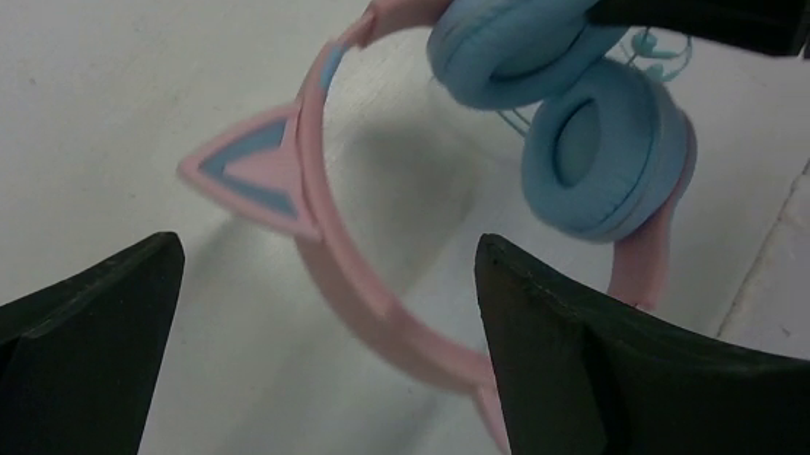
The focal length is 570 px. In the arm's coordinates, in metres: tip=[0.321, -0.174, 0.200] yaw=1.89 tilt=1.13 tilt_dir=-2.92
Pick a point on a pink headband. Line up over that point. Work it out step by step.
Pink headband: pixel (261, 168)
Going straight down, the gripper lands at: (273, 278)
Error right in the picture ~ -0.014 m
Error up in the picture ~ 0.031 m
Picture right, in the arm's axes = (cos(yaw), sin(yaw)) = (cos(1.89), sin(1.89)) = (-0.314, 0.949)
Picture up, in the arm's axes = (-sin(yaw), cos(yaw)) = (-0.949, -0.314)
Move = error right * picture right + error up * picture up = -0.014 * (-0.314, 0.949) + 0.031 * (-0.949, -0.314) = (-0.025, -0.023) m
Target = tip + move = (0.321, -0.174) + (-0.025, -0.023) = (0.296, -0.197) m
Length of the move = sqrt((-0.025)**2 + (-0.023)**2) = 0.034 m
Lined up to begin with (within 0.02 m)? 0.034 >= 0.02, so no
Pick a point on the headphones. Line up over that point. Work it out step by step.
Headphones: pixel (611, 145)
Going straight down, the gripper lands at: (273, 278)
Error right in the picture ~ 0.143 m
Error up in the picture ~ 0.053 m
Picture right, in the arm's axes = (cos(yaw), sin(yaw)) = (cos(1.89), sin(1.89)) = (-0.314, 0.949)
Picture up, in the arm's axes = (-sin(yaw), cos(yaw)) = (-0.949, -0.314)
Move = error right * picture right + error up * picture up = 0.143 * (-0.314, 0.949) + 0.053 * (-0.949, -0.314) = (-0.095, 0.119) m
Target = tip + move = (0.321, -0.174) + (-0.095, 0.119) = (0.226, -0.055) m
Length of the move = sqrt((-0.095)**2 + 0.119**2) = 0.152 m
Lined up to begin with (within 0.02 m)? 0.152 >= 0.02, so no
